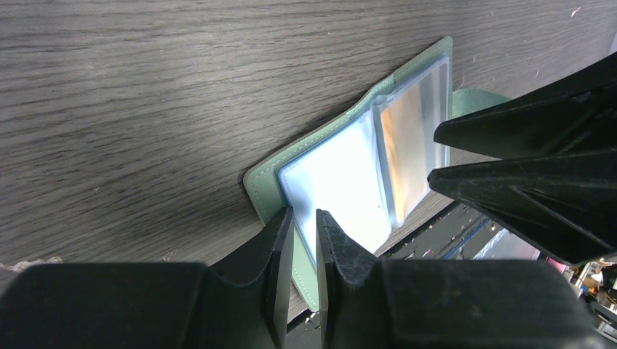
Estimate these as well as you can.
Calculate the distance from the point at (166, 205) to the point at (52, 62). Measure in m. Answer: 0.054 meters
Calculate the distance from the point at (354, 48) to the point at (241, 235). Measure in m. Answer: 0.102 meters
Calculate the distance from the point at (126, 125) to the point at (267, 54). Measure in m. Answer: 0.056 meters
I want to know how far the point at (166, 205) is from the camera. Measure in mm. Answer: 114 millimeters
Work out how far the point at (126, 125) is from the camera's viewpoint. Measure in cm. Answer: 9.7 centimeters
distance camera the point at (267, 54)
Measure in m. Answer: 0.120 meters
